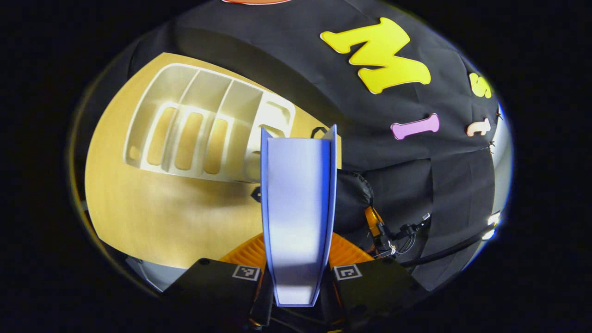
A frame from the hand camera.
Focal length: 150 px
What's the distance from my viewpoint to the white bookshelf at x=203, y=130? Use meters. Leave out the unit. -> 0.328
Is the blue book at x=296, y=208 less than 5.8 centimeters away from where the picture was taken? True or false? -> False.
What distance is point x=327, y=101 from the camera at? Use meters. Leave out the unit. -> 0.544
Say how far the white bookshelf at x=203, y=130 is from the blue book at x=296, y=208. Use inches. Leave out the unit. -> 14.8
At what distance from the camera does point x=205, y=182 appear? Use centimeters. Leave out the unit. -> 32.8
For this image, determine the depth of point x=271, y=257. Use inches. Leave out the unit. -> 3.3
